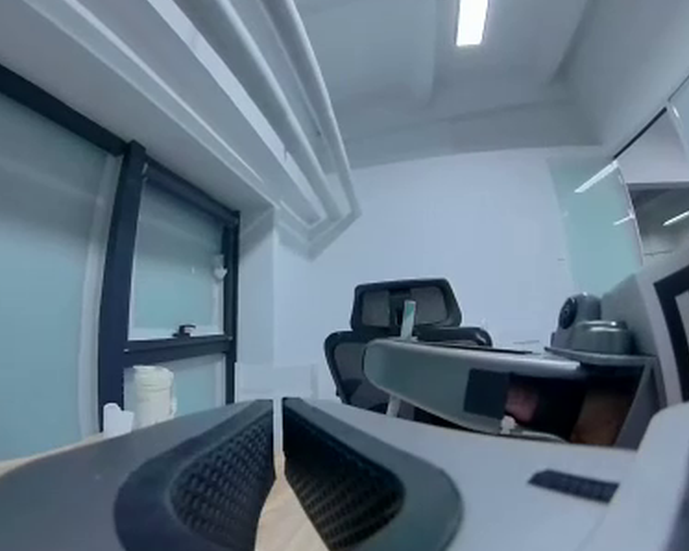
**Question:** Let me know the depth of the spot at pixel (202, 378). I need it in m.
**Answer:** 1.410 m.

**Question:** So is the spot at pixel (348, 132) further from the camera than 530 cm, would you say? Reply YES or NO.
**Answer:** NO.

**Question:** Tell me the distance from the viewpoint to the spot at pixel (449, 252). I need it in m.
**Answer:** 2.478 m.

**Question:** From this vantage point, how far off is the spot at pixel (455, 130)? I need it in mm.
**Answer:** 2639 mm.

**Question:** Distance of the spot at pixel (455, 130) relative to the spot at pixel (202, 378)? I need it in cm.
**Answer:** 307.8 cm.

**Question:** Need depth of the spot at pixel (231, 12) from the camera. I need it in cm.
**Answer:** 63.4 cm.

